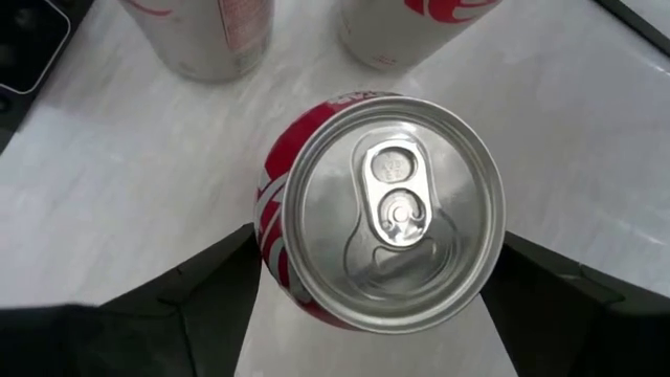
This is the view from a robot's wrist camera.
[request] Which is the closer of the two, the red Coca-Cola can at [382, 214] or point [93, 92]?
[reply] The red Coca-Cola can at [382, 214] sits closer.
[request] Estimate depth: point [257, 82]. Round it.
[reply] Depth: 20 cm.
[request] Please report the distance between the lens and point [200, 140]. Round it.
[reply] Estimated at 19 cm.
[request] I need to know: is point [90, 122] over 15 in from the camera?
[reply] no
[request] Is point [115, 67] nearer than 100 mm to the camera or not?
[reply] no
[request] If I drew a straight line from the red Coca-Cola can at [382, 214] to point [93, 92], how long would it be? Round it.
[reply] Estimated: 18 cm.
